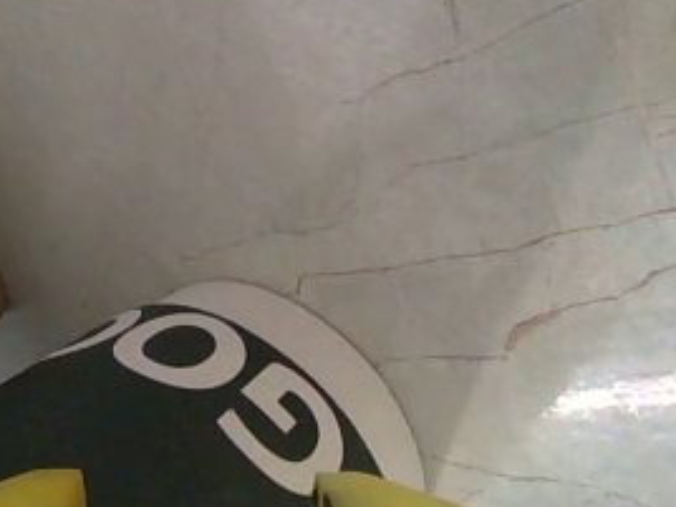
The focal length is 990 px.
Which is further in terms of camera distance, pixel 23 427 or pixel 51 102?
pixel 51 102

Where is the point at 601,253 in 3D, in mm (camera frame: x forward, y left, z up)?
(132, -33, 0)

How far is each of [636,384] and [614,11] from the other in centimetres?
5.0

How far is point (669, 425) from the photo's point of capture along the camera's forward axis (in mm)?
139

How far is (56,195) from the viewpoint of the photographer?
186 millimetres

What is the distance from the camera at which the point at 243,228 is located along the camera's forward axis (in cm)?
16.3

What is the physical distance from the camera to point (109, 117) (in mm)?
168

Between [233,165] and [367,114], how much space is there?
0.03 metres

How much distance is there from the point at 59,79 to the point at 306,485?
82mm

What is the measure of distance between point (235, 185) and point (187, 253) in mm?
21

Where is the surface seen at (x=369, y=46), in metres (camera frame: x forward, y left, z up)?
(0.134, -0.004, 0.028)

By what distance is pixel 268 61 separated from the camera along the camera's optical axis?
0.474 feet

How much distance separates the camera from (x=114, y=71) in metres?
0.16

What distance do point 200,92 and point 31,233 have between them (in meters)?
0.06

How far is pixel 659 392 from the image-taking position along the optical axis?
13.7cm

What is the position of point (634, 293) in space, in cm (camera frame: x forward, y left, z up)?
(13.2, -3.6, -0.5)

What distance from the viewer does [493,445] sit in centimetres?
15.7

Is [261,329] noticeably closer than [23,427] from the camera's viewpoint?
No

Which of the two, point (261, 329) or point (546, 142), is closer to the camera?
point (546, 142)

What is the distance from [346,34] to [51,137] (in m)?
0.07

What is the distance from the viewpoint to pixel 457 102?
0.432ft
